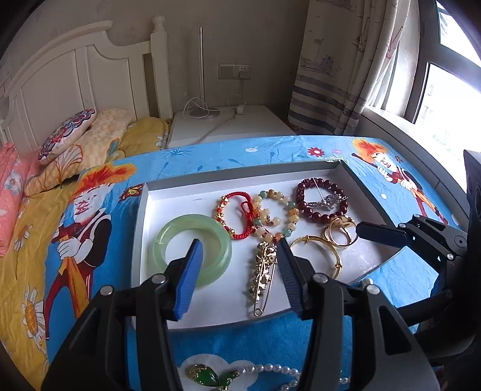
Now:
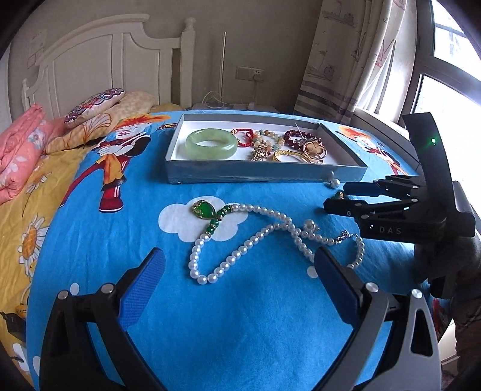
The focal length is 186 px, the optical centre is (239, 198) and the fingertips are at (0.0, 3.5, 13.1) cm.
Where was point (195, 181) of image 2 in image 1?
[183, 331]
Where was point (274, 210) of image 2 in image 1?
[290, 367]
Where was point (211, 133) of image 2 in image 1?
[188, 222]
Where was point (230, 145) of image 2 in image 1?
[223, 257]
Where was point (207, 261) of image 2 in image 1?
out of view
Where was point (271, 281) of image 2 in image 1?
out of view
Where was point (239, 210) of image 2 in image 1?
[247, 373]
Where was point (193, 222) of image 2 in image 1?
[195, 388]
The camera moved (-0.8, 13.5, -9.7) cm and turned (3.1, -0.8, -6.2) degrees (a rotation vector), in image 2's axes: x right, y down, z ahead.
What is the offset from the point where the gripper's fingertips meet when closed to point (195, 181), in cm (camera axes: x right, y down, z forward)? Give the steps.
Same point in image 1: (183, 331)
Lens distortion: too large to triangulate
Depth by eye ≈ 21.2 cm
Right of the camera = (x - centre x) * depth / focal length = (195 - 239) * 21.2 / 186 = -5.0 cm
Down from the camera = (y - centre y) * depth / focal length = (181 - 198) * 21.2 / 186 = -1.9 cm
Offset = (right, down, depth) - fingertips = (-5.0, -1.9, 21.2) - (0.0, 3.5, 13.1) = (-5.0, -5.4, 8.1) cm
Between the fingers? no
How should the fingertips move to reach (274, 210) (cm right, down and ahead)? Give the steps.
Same point in image 1: (290, 367)
Lens distortion: too large to triangulate
Depth by eye ≈ 18.8 cm
Right of the camera = (x - centre x) * depth / focal length = (274 - 239) * 18.8 / 186 = 3.5 cm
Down from the camera = (y - centre y) * depth / focal length = (210 - 198) * 18.8 / 186 = 1.2 cm
Offset = (right, down, depth) - fingertips = (3.5, 1.2, 18.8) - (0.0, 3.5, 13.1) = (3.5, -2.3, 5.7) cm
Between the fingers? no
